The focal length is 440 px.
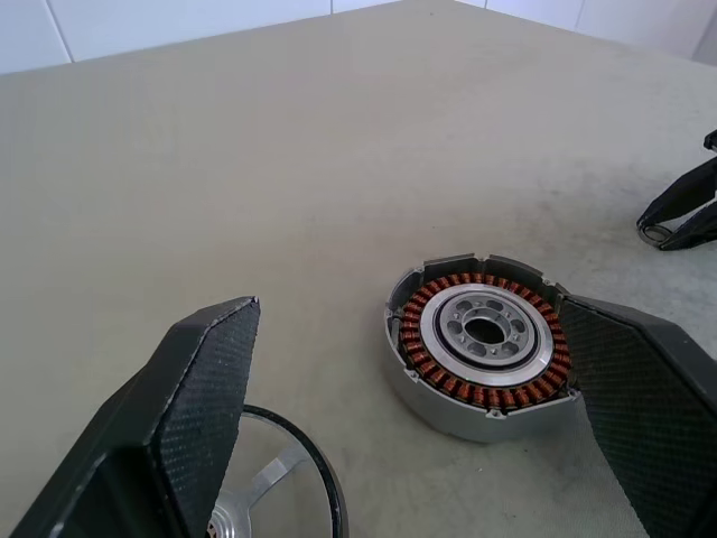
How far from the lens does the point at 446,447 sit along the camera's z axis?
5.46 inches

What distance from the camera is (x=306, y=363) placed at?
16.3 centimetres

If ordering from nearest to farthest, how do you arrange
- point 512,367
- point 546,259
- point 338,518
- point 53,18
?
point 338,518 < point 512,367 < point 546,259 < point 53,18

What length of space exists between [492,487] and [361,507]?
3.9cm

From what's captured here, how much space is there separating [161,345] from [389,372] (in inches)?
3.87

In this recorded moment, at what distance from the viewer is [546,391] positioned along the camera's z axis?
0.438ft

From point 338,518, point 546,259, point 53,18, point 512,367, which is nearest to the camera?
point 338,518

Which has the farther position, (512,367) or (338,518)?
(512,367)

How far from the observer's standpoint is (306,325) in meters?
0.177

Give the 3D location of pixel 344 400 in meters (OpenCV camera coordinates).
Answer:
(-0.005, 0.044, 0.151)

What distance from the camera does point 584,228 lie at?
22.6cm

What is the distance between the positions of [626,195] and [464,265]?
13.9cm

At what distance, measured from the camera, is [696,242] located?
0.212 metres

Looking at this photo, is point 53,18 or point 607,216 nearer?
point 607,216

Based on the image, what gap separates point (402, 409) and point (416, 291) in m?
0.046

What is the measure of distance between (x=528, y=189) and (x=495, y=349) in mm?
138

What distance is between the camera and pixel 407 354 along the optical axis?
0.152m

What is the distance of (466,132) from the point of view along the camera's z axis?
302mm

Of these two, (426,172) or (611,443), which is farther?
(426,172)

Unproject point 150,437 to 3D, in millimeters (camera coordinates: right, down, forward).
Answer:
(-27, 21, 55)

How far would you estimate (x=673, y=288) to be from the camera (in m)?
0.194

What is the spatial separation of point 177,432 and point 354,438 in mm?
89

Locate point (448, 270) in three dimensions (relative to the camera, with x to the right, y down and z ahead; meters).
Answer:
(0.036, -0.001, 0.176)
